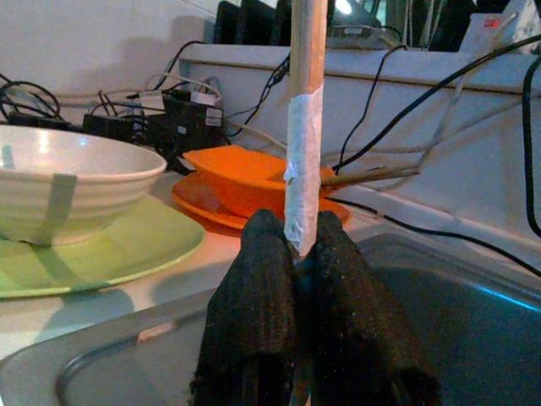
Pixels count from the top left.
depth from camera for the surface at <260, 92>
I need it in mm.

645

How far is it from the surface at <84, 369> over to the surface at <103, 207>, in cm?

10.5

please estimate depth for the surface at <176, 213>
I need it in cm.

33.2

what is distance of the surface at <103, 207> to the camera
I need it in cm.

22.6

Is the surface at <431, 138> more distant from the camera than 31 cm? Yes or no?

yes

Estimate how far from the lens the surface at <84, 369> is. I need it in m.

0.156

